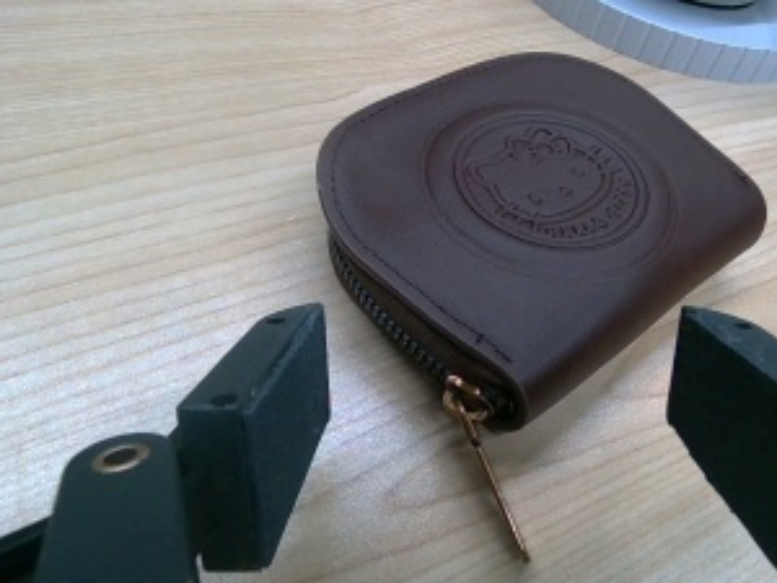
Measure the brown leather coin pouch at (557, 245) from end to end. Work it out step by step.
Actual size ~ 8.3 cm
Opposite edges: (425, 84), (632, 337)
Size in pixels = sqrt((632 - 425)**2 + (337 - 84)**2) = 327 px
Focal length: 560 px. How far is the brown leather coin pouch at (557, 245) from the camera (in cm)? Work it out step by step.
Distance from the camera = focal length * actual size / size in pixels = 560 * 8.3 / 327 = 14.2 cm
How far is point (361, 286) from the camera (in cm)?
12.7
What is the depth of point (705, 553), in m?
0.120
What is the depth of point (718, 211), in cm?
14.4
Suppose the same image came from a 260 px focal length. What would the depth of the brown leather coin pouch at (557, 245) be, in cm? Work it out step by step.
Distance from the camera = focal length * actual size / size in pixels = 260 * 8.3 / 327 = 6.6 cm
